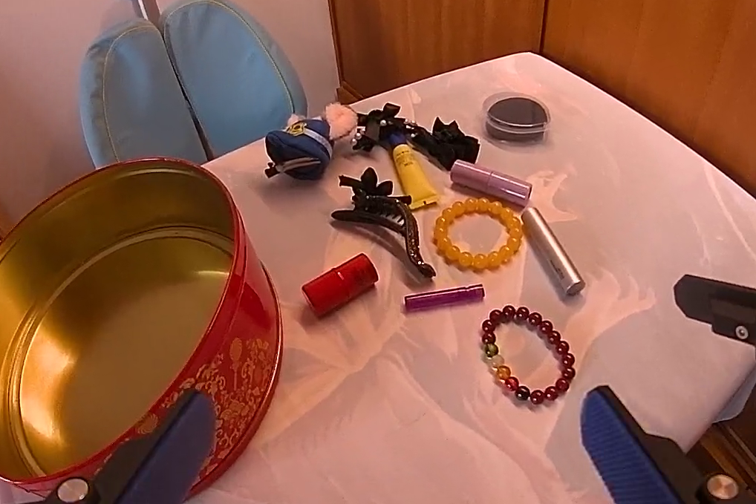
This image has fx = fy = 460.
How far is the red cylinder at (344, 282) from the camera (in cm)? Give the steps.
Physical span ≈ 5.4 cm
Edges: (309, 302), (373, 266)
Span in pixels = √((373 - 309)² + (302 - 266)²) = 73 px
Distance = focal length × physical span / span in pixels = 460 × 5.4 / 73 = 34.0 cm
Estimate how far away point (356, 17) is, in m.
1.031
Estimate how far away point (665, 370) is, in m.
0.287
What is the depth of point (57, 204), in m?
0.318
